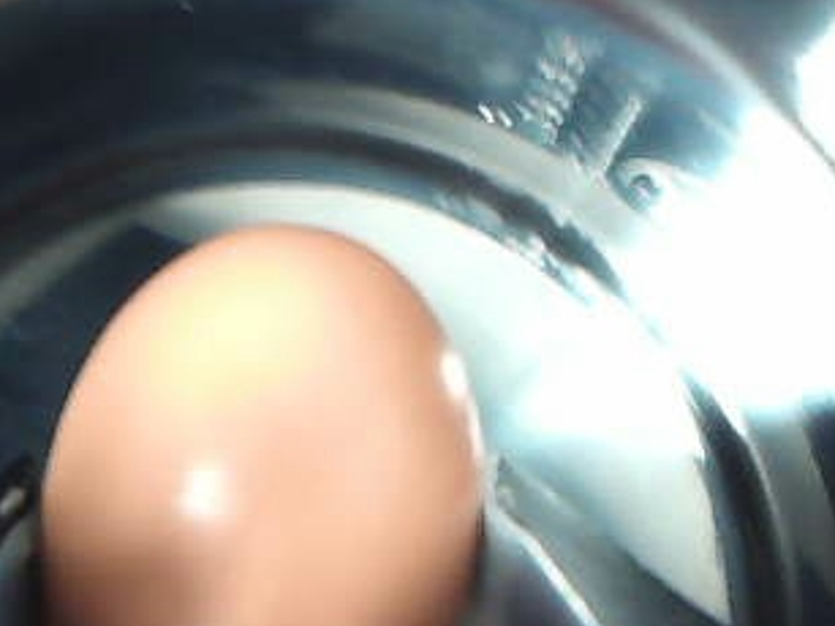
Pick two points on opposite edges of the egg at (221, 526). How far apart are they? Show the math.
Physical size ~ 4.0 cm
Opposite edges: (42, 526), (480, 526)
Size in pixels = 480 - 42 = 438 px
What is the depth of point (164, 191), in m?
0.20
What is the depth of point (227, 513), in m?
0.10
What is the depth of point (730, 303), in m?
0.16
